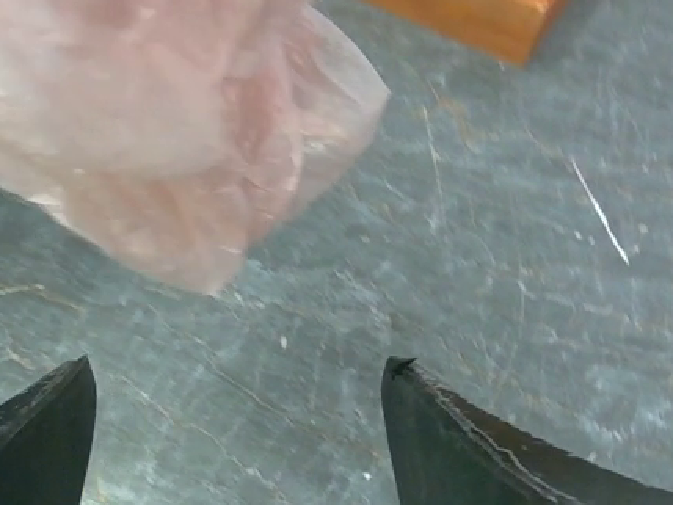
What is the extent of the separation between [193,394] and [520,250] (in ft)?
0.626

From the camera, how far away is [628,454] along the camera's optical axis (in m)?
0.335

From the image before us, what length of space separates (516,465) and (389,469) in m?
0.250

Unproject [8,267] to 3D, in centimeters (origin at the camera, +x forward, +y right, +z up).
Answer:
(36.9, -18.8, -0.8)

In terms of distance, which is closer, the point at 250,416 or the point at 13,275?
the point at 250,416

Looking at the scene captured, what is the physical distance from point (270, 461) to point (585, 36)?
325 mm

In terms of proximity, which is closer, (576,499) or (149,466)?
(576,499)

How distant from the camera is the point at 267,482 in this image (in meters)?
0.321

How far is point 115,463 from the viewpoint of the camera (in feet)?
1.054

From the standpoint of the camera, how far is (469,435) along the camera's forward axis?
3.94 inches

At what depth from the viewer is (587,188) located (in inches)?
15.79

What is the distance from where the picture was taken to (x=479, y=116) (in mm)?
422

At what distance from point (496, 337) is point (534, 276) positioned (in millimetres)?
42

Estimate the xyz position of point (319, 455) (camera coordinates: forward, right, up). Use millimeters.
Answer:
(328, -9, -99)

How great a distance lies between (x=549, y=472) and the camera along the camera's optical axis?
87 mm

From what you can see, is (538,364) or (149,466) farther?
(538,364)

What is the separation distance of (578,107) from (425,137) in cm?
9.1

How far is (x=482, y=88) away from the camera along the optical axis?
432 mm

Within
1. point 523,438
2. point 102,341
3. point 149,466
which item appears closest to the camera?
point 523,438

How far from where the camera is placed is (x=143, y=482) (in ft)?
1.042

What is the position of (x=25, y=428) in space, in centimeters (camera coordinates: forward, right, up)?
(9.5, -4.6, -2.6)

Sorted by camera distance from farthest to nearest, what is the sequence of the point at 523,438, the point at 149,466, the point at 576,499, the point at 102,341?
the point at 102,341
the point at 149,466
the point at 523,438
the point at 576,499

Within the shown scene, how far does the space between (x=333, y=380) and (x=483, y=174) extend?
0.491ft
